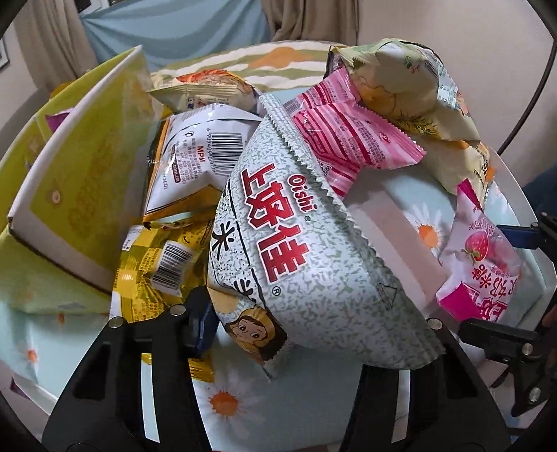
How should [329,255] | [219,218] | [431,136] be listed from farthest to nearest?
[431,136]
[219,218]
[329,255]

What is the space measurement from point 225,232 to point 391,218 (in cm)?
12.9

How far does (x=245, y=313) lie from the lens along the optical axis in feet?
0.253

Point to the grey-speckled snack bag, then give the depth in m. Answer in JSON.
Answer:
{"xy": [306, 252], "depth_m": 0.070}

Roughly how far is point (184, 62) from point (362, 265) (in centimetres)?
128.4

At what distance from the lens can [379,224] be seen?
15.4 centimetres

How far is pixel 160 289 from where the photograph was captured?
119 millimetres

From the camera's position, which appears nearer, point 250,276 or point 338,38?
point 250,276

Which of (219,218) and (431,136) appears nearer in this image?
(219,218)

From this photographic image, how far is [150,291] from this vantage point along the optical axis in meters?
0.116

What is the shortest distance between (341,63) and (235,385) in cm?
28.5

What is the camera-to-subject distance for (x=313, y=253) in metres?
0.068

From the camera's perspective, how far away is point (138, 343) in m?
0.063

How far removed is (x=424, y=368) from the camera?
0.158 feet

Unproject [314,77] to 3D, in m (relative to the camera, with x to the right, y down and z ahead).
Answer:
(0.132, -0.532, 0.649)

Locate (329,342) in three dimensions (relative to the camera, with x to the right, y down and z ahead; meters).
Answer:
(0.016, 0.038, 0.062)

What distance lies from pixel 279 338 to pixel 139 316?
93 mm

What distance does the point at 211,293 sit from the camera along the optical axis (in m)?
0.086
